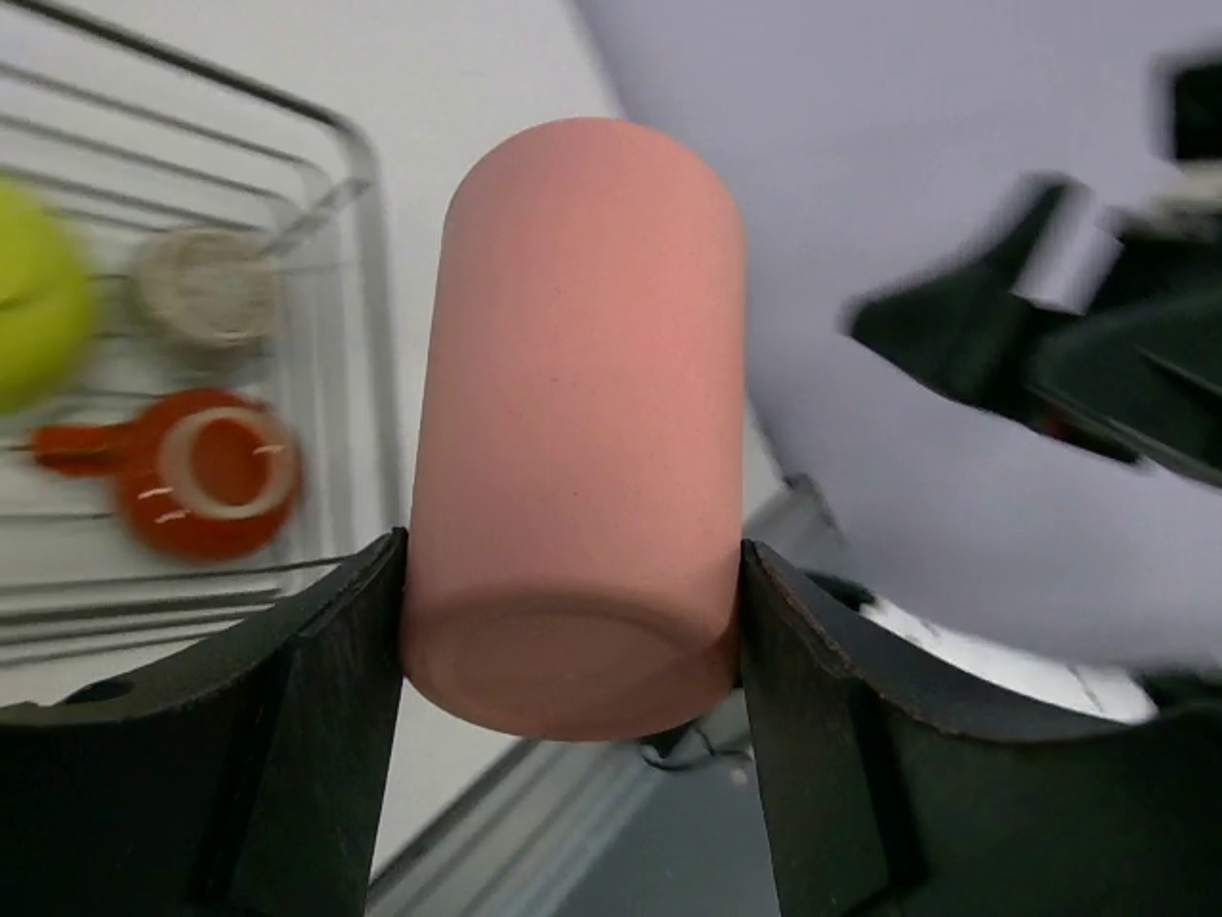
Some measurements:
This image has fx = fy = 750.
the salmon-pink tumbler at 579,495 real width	5.8 cm
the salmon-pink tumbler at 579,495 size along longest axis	12.1 cm
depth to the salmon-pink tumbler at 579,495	11.5 cm
